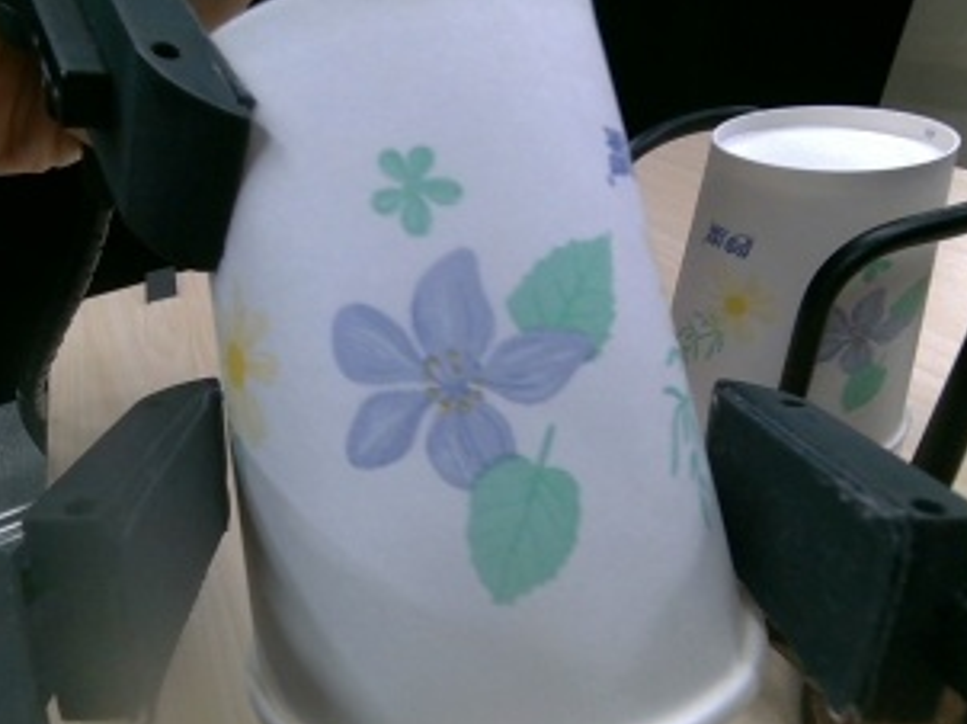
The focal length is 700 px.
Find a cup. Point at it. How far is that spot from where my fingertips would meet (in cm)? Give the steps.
Where the fingertips would meet: at (457, 417), depth ≈ 11.2 cm
Cup: at (504, 616), depth ≈ 7.2 cm
Ahead = object depth − fingertip depth = 7.2 − 11.2 = -4.0 cm
Right of the fingertips ≈ 0.2 cm
Down from the fingertips ≈ 1.8 cm
Straight-line distance = √(ahead² + right² + down²) = √((-4.0)² + 0.2² + 1.8²) = 4.4 cm
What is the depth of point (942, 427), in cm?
13.3
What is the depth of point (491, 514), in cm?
7.2
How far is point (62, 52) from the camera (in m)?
0.089
